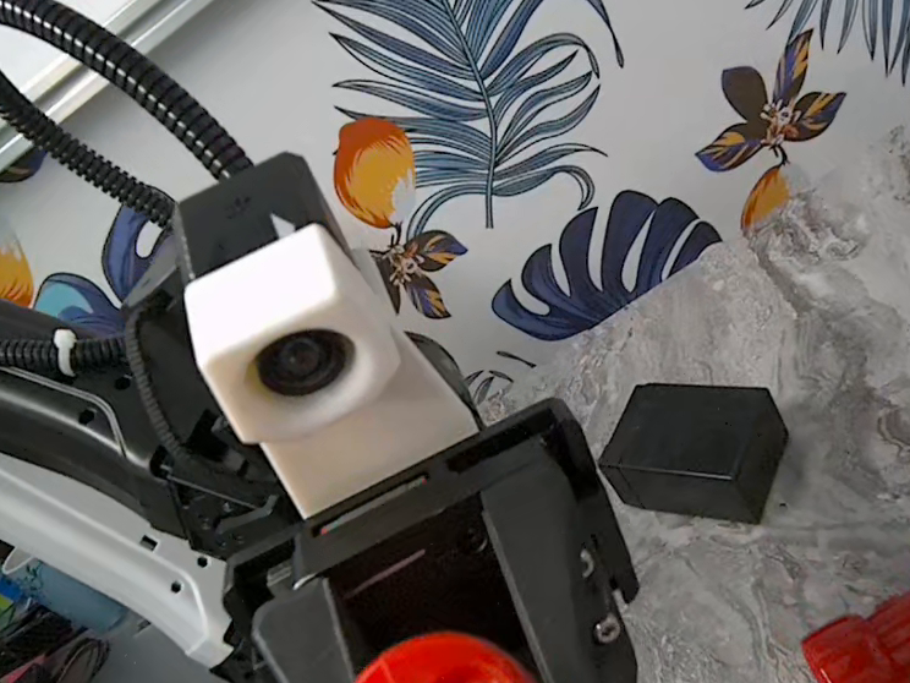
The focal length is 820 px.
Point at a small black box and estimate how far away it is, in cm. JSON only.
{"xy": [697, 440], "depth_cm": 53.0}
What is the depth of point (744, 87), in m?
0.731
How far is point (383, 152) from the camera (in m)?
0.698
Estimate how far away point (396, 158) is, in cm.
70.4
